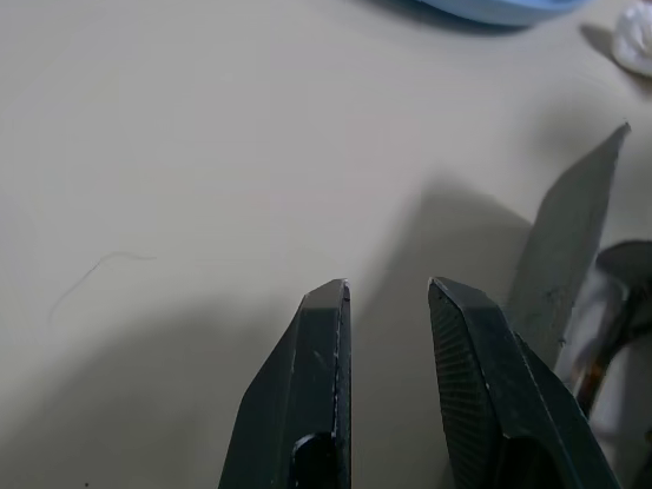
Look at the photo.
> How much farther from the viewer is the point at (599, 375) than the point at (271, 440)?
About 8.8 centimeters
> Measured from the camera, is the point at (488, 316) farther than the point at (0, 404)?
No
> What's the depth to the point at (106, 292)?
About 12.1 centimeters
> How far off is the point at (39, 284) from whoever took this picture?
About 11.8 centimeters
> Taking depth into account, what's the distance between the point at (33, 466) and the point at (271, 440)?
About 7.0 centimeters
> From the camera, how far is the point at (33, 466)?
About 9.9 centimeters
